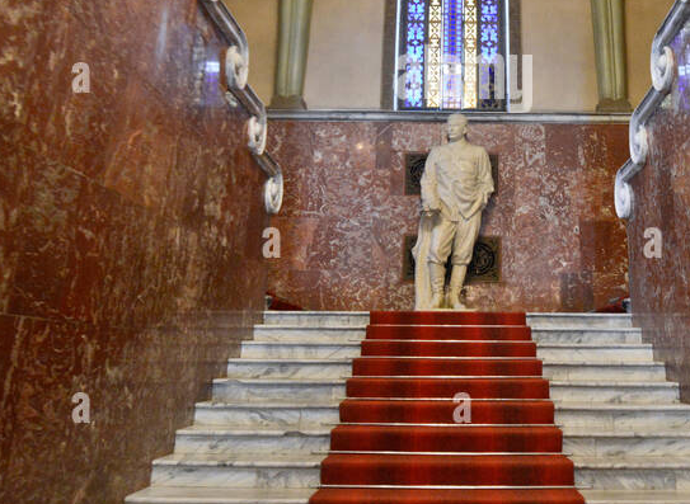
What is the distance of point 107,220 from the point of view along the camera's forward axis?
391 centimetres

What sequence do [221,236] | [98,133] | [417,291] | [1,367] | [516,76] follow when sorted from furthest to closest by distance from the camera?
[516,76] → [417,291] → [221,236] → [98,133] → [1,367]

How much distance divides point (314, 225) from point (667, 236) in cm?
517

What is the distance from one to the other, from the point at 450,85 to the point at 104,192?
8909 millimetres

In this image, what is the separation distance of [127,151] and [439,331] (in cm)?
320

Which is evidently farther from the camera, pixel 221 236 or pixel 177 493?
pixel 221 236

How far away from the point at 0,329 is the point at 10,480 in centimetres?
55

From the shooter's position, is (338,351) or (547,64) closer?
(338,351)

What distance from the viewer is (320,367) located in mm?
5778

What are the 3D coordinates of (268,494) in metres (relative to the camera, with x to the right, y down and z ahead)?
(-0.34, 1.17, 4.37)

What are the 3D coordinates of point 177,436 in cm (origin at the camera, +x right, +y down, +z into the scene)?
(-89, 98, 491)

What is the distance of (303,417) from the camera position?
5.14 m

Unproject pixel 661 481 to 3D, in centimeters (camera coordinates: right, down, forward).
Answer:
(166, 119, 428)

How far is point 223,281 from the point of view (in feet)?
18.8

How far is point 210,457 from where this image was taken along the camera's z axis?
4876 mm

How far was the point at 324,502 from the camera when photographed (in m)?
4.19

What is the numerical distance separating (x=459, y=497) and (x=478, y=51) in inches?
359

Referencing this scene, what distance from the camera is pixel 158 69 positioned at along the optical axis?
4.43 meters

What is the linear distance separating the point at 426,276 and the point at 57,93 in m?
5.64

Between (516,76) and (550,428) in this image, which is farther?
(516,76)

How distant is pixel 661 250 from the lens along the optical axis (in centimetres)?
543

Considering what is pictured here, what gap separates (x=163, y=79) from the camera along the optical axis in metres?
4.50

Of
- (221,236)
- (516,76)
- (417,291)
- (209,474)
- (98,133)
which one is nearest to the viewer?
(98,133)
